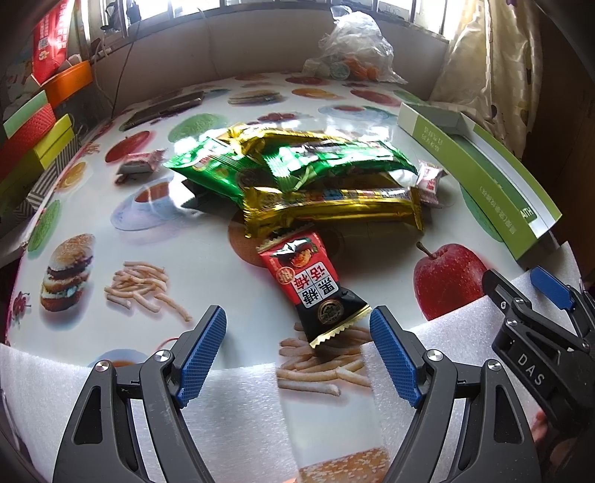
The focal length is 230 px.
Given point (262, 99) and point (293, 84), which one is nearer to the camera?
point (262, 99)

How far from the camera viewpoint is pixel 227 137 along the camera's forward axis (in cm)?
18.6

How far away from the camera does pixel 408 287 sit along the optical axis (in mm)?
134

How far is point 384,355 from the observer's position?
0.301 ft

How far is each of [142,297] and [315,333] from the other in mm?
115

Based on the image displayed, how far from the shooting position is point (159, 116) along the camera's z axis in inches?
12.08

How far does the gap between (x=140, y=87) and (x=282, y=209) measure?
623mm

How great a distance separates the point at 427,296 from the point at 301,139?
15.1 centimetres

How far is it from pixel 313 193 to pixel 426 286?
0.319 feet

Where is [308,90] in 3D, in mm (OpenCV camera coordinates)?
(23, -296, 349)

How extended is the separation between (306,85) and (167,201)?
1.209 feet

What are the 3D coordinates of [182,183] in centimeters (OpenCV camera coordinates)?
(-10.6, -6.2, 18.8)

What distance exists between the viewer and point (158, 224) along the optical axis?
0.525 ft

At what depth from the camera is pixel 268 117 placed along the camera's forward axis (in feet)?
0.868

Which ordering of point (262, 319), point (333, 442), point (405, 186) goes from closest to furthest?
point (333, 442), point (262, 319), point (405, 186)

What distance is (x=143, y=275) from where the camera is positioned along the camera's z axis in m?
0.135

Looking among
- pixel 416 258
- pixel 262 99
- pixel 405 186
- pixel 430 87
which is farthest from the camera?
pixel 430 87

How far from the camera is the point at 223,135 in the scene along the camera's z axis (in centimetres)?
18.9

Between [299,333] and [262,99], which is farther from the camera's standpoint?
[262,99]

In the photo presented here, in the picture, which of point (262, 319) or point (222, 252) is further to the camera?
point (222, 252)

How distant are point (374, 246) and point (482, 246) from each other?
111mm

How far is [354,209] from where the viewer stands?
0.140 m

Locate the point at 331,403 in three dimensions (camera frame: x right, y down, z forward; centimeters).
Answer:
(1.8, 7.9, 9.7)
